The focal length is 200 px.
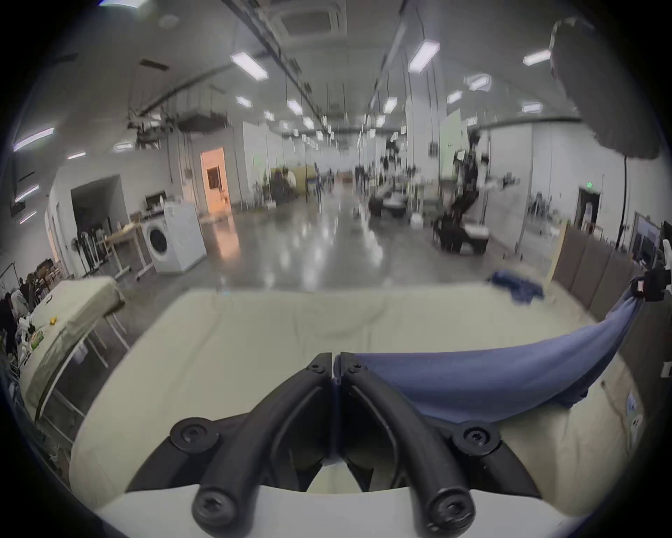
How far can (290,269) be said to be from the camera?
2026 millimetres

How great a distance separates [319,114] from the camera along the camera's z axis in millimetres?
5728

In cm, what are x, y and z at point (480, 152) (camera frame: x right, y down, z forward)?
(159.6, -129.7, 155.9)

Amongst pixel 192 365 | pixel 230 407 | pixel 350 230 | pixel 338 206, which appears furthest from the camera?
pixel 338 206

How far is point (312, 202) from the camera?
232.68 inches

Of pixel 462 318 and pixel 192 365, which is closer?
pixel 192 365

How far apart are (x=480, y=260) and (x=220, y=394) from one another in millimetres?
2573

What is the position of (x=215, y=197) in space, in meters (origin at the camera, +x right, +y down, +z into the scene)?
(-4.138, -2.507, 5.743)

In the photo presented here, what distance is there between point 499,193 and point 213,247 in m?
4.548

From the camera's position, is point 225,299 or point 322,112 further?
point 322,112

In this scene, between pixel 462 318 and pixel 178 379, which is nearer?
pixel 178 379

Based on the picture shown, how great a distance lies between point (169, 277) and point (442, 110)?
7.165 m

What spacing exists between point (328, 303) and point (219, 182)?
701.3 cm

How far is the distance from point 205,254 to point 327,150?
5669 mm

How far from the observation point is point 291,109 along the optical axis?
539.9cm

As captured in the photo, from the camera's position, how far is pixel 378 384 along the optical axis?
0.076 m

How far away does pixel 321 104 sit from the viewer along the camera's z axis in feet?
18.222

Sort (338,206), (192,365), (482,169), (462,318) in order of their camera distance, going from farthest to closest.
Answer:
1. (338,206)
2. (482,169)
3. (462,318)
4. (192,365)

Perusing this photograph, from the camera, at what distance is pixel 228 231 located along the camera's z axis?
3.654 metres

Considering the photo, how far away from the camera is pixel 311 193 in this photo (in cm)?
624.1

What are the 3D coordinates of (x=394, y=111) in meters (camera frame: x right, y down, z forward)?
(2.026, -5.492, 5.276)

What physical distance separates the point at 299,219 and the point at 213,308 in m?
3.575

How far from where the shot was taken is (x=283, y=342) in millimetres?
528
